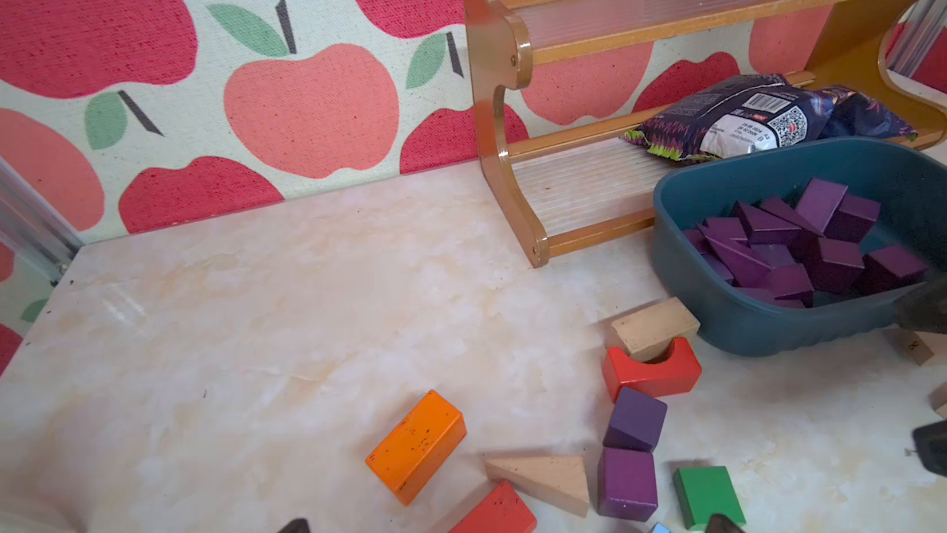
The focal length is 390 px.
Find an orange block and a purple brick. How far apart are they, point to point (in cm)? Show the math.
Orange block: pixel (415, 448), depth ≈ 23.8 cm
Purple brick: pixel (626, 467), depth ≈ 22.3 cm
Difference across the image ≈ 12.5 cm
Depth difference = 23.8 - 22.3 = 1.5 cm
Total distance = √(difference across the image² + depth difference²) = √(12.5² + 1.5²) = 12.6 cm
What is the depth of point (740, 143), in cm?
35.8
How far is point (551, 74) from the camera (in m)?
0.448
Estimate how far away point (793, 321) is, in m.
0.235
